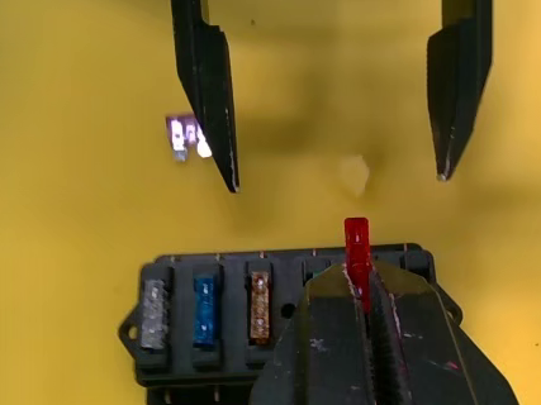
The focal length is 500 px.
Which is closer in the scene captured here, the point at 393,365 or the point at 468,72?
the point at 393,365

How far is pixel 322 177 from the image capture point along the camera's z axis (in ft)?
0.631

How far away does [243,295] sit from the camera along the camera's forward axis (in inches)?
6.02

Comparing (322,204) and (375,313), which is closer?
(375,313)

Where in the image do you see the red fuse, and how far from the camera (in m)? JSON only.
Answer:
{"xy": [356, 252], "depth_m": 0.091}

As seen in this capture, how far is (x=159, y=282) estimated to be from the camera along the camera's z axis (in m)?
0.154

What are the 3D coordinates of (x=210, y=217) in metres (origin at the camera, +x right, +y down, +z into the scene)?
(-0.022, 0.005, 0.188)

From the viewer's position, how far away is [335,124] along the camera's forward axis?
20.0 cm

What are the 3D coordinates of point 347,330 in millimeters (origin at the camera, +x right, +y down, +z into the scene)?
(11, 18, 68)

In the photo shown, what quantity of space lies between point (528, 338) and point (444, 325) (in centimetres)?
11.9

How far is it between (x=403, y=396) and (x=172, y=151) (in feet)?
0.503

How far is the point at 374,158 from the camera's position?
19.4cm

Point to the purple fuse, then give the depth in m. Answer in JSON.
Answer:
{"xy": [188, 134], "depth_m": 0.199}

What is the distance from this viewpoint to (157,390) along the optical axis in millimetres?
155

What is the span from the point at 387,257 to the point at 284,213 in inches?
1.79

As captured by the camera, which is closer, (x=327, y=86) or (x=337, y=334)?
(x=337, y=334)

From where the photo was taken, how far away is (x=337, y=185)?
0.191 meters

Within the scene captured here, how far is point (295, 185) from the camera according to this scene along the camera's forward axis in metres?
0.192

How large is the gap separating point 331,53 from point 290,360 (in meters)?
0.166
